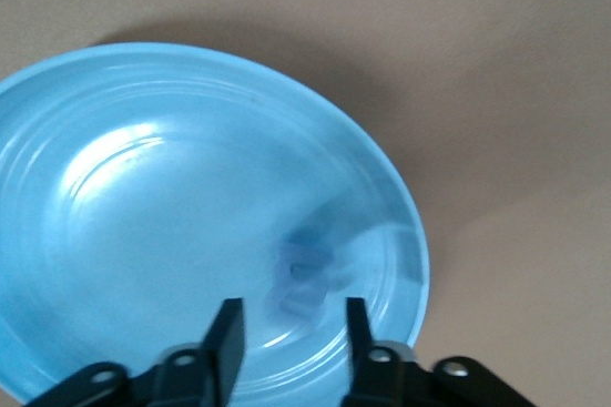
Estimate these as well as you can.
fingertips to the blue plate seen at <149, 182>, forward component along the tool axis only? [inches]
0.5 in
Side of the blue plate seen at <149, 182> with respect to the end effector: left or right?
left
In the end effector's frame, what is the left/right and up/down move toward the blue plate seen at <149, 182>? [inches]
left 2.3 in / up 2.0 in
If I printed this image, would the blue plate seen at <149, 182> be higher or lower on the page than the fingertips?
higher
